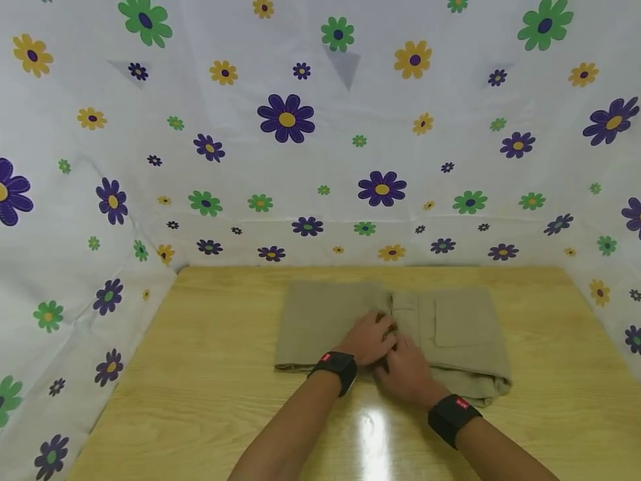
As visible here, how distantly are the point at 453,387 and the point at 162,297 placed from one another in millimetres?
686

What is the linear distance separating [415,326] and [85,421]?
61.3cm

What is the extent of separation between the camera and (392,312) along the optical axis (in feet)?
2.418

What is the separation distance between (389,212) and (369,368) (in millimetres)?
360

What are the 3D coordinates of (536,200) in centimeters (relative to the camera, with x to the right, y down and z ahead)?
(46.4, -9.5, 68.4)

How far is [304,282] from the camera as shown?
33.07 inches

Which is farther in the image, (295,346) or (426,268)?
(426,268)

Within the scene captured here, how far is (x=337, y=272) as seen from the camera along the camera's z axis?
87.8 centimetres

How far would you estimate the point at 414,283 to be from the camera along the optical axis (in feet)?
2.693

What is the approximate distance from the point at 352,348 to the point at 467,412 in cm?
22.6

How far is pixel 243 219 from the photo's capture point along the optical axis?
80.3cm

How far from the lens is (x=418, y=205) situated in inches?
28.89

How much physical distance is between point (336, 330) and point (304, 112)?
47.6cm

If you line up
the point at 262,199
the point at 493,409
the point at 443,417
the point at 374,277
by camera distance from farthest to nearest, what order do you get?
the point at 374,277 > the point at 262,199 > the point at 493,409 > the point at 443,417

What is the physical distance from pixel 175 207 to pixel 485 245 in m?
0.742

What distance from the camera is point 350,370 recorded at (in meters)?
0.556

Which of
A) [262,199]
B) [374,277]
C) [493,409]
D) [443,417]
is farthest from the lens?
[374,277]

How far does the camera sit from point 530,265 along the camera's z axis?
831 millimetres

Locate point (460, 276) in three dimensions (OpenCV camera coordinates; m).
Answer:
(0.357, 0.104, 0.835)

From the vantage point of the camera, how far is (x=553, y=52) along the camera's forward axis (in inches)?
19.47

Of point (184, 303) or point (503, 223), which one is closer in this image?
point (503, 223)

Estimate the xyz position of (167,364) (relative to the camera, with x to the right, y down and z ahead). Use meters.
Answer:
(-0.301, 0.274, 0.723)
